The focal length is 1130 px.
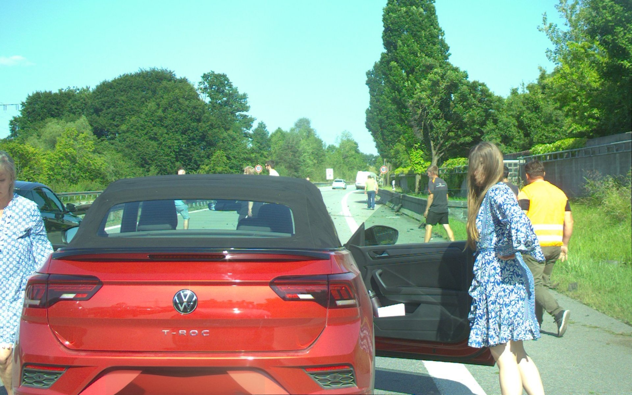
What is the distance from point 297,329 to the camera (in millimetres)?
5088

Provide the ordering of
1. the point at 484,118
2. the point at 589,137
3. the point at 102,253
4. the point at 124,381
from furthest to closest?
the point at 484,118 → the point at 589,137 → the point at 102,253 → the point at 124,381

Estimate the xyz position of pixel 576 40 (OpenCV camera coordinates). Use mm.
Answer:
(9728, -5623, 41759)

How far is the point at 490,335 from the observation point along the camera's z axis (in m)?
6.26

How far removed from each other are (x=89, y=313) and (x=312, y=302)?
3.31 feet

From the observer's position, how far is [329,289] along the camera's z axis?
202 inches

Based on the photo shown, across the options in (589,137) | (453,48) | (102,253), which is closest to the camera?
(102,253)

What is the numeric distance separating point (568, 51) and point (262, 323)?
38.9m

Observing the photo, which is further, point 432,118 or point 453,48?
point 453,48

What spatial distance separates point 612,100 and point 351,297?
96.2ft

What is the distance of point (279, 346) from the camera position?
16.6ft

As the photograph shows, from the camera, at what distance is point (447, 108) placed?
169 ft

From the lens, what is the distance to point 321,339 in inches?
202

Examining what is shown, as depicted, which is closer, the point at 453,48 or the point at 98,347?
the point at 98,347

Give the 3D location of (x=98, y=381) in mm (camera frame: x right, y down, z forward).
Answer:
(-953, 830, 4997)

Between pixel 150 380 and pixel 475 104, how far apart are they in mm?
46930

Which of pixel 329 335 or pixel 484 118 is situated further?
pixel 484 118

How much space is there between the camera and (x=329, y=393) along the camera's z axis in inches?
199

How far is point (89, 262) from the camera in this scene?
17.1 ft

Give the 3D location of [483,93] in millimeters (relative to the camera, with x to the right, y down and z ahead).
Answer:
(7815, -4558, 51962)

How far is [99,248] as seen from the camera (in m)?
5.34

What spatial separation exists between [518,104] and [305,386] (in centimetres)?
4675

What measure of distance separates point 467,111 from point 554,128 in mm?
7202
